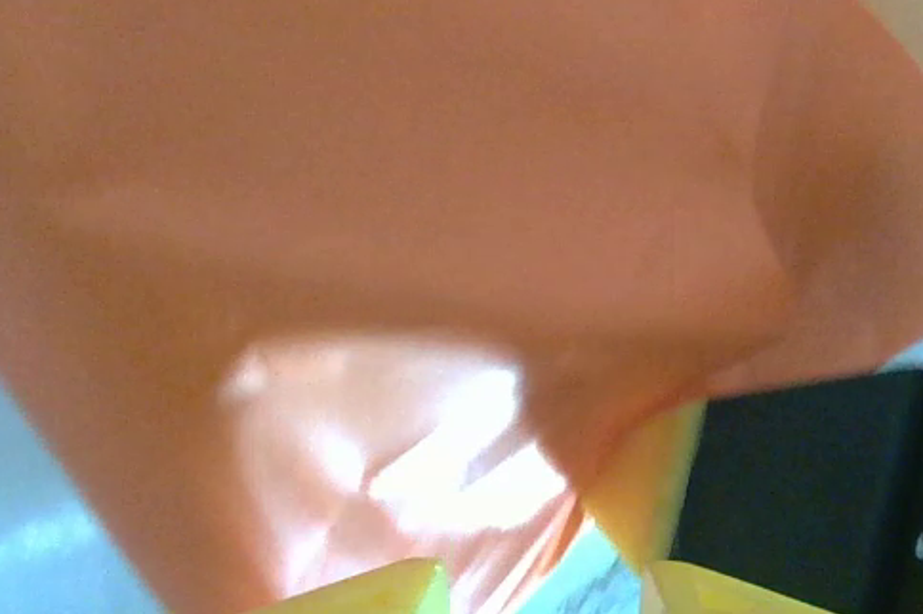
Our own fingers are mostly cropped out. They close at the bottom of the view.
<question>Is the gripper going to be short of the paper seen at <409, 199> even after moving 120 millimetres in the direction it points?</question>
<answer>no</answer>
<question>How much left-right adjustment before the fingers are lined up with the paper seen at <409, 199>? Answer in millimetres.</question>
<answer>left by 23</answer>
